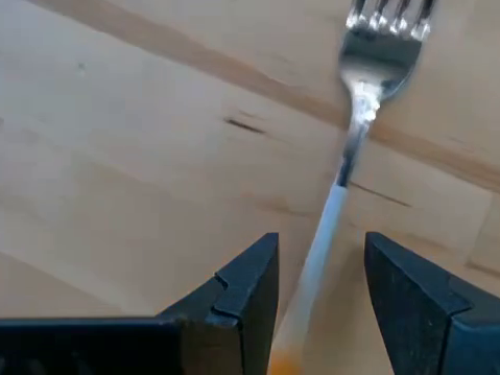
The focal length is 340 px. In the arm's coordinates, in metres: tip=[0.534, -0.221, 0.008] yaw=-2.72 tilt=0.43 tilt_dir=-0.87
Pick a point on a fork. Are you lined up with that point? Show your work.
Fork: at (356, 135)
Where the gripper would land: (328, 244)
Error right in the picture ~ 0.009 m
Error up in the picture ~ 0.035 m
Picture right, in the arm's axes = (cos(yaw), sin(yaw)) = (cos(-2.72), sin(-2.72)) = (-0.912, -0.409)
Picture up, in the arm's axes = (-sin(yaw), cos(yaw)) = (0.409, -0.912)
Move = error right * picture right + error up * picture up = 0.009 * (-0.912, -0.409) + 0.035 * (0.409, -0.912) = (0.006, -0.036) m
New position = tip + move = (0.534, -0.221) + (0.006, -0.036) = (0.540, -0.257) m
Distance to move = sqrt(0.006**2 + (-0.036)**2) = 0.036 m
Lined up (within 0.02 m)? 0.036 >= 0.02, so no
